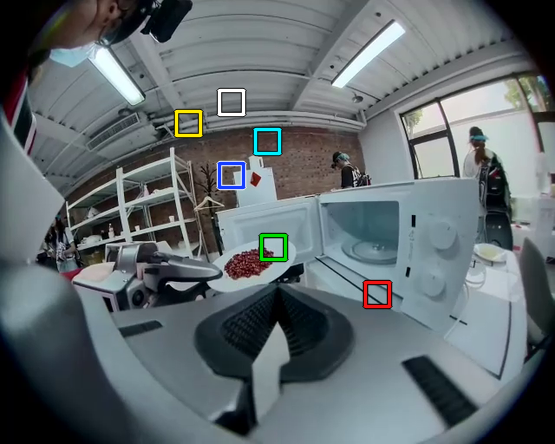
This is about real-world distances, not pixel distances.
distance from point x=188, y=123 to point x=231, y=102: 0.75 m.
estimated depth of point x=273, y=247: 0.22 m.
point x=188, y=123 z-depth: 1.43 m.
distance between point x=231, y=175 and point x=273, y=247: 2.09 m.
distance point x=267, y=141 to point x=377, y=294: 2.42 m.
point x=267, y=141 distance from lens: 2.09 m.
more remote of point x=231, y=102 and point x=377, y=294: Point x=231, y=102.
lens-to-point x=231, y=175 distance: 2.03 m.
